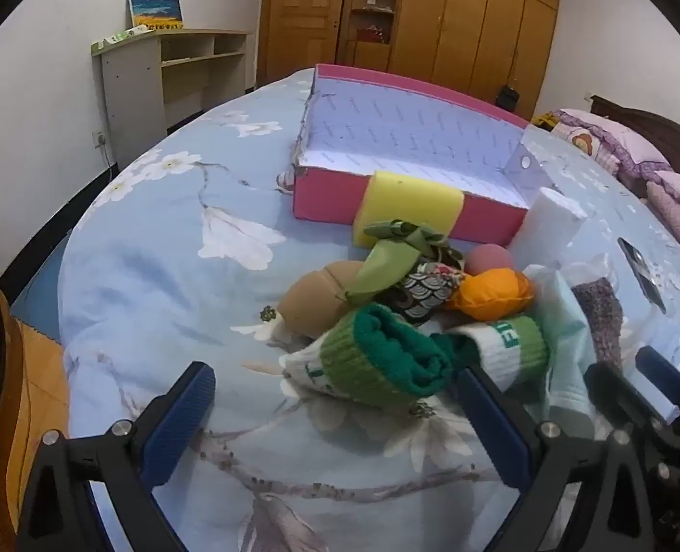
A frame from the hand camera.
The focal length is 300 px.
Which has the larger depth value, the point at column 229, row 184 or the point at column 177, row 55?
The point at column 177, row 55

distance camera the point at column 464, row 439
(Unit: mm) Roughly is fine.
113 millimetres

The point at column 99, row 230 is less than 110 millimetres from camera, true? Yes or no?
No

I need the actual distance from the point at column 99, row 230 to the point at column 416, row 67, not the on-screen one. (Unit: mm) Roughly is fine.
2980 millimetres

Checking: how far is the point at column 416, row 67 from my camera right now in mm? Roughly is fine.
2229 millimetres

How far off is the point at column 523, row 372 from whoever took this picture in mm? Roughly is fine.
121 millimetres

